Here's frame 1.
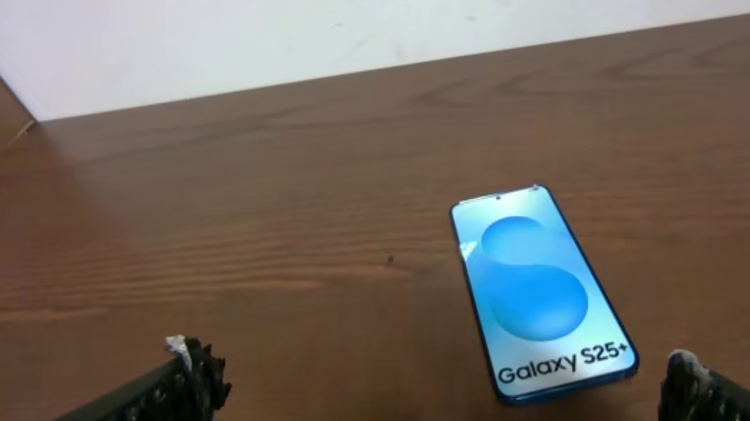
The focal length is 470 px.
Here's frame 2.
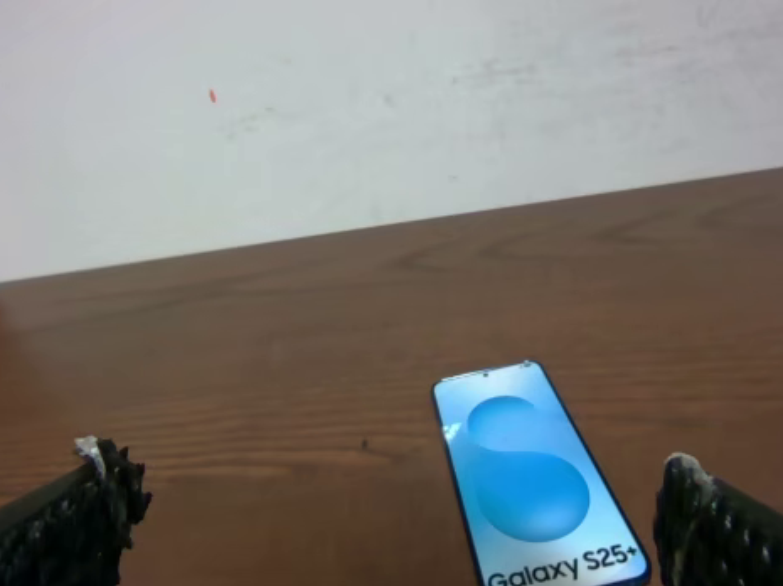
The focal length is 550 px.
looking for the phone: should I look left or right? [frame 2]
Right

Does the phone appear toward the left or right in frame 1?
Right

